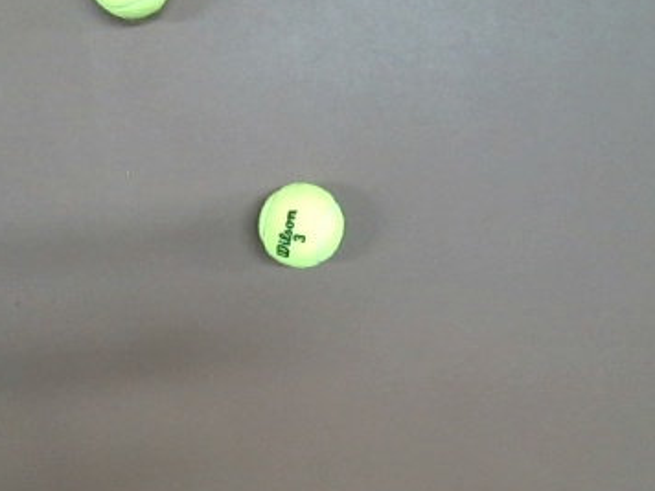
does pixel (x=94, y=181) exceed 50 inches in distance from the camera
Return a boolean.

false

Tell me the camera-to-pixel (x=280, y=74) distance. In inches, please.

roughly 23.3 inches

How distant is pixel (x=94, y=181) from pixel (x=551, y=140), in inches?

roughly 15.2 inches

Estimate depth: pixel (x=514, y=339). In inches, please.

roughly 25.7 inches

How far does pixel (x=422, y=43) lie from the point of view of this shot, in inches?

roughly 23.5 inches

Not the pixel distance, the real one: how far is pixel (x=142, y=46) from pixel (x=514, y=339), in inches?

roughly 16.1 inches

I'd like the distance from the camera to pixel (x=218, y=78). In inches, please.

roughly 23.1 inches

